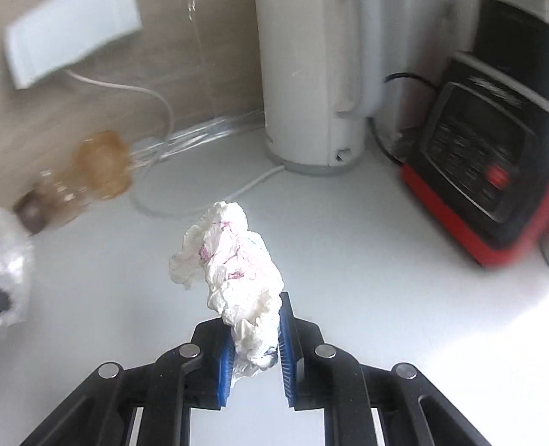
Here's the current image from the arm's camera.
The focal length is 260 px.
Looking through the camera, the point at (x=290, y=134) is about 0.32 m away.
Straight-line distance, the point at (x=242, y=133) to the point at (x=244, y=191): 0.16 m.
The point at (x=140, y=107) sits 0.35 m from the camera.
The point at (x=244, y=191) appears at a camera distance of 0.33 m.
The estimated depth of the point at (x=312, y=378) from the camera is 0.07 m.
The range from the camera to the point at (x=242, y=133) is 0.44 m.
